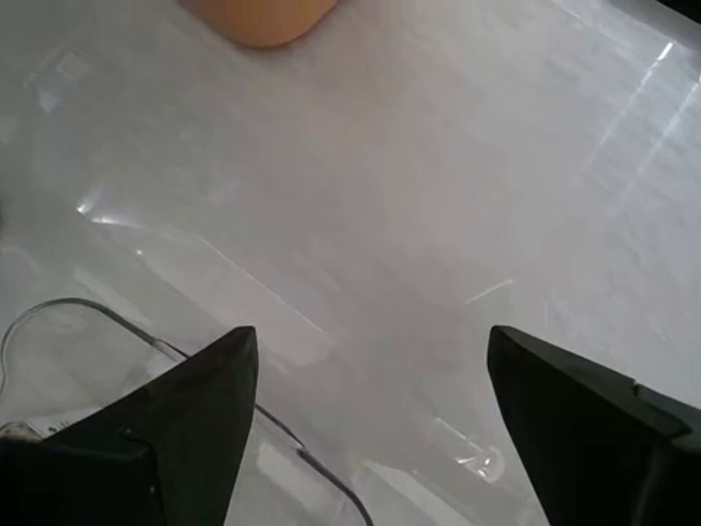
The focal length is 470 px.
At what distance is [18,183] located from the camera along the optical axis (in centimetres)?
31.0

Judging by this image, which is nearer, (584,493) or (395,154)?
(584,493)

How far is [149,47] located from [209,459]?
33.4 centimetres

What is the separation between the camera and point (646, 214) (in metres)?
0.308

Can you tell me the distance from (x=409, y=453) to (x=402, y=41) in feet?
0.878

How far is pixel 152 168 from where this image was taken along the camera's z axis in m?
0.311

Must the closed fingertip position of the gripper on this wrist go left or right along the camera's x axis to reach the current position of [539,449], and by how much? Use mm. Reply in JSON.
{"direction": "right", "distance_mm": 28}

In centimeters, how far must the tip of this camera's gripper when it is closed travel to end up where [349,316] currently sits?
19.1

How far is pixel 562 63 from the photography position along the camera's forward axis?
0.318 m

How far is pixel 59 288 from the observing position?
0.297 m

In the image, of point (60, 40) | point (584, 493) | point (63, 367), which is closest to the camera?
point (584, 493)

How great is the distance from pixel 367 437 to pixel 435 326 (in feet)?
0.262

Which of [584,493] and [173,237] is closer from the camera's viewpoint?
[584,493]

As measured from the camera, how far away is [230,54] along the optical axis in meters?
0.324

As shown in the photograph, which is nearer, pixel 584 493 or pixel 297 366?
pixel 584 493

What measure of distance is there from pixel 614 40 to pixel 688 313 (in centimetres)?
18.4

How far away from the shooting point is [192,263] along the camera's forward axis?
29.9 cm

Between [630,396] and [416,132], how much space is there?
0.865ft

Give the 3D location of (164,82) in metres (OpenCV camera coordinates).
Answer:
(-0.129, -0.125, 0.321)

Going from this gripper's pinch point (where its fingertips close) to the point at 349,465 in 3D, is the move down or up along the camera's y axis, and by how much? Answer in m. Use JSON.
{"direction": "down", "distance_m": 0.103}

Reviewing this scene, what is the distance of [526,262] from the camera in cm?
30.5

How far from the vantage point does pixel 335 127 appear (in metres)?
0.313

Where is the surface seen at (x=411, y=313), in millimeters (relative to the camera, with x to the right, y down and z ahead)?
(38, 32, 300)

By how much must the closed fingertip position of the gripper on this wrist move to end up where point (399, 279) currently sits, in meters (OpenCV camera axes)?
(0.025, -0.008, 0.194)

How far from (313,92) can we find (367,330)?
162 millimetres

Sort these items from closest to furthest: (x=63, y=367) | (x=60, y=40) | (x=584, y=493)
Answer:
(x=584, y=493), (x=63, y=367), (x=60, y=40)

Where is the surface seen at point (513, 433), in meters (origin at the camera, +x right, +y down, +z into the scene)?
(0.033, 0.034, 0.096)
